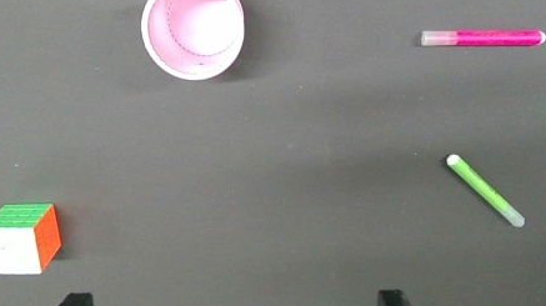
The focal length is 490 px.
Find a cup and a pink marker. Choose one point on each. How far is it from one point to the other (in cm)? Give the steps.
Cup: pixel (191, 23), depth ≈ 51.6 cm
Pink marker: pixel (430, 38), depth ≈ 52.2 cm
Gap in the image plane ≈ 25.7 cm
Depth gap = 52.2 − 51.6 = 0.6 cm
Distance = √(gap in the image plane² + depth gap²) = √(25.7² + 0.6²) = 25.7 cm
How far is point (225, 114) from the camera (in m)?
0.55
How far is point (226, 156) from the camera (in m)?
0.57
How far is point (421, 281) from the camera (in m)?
0.63
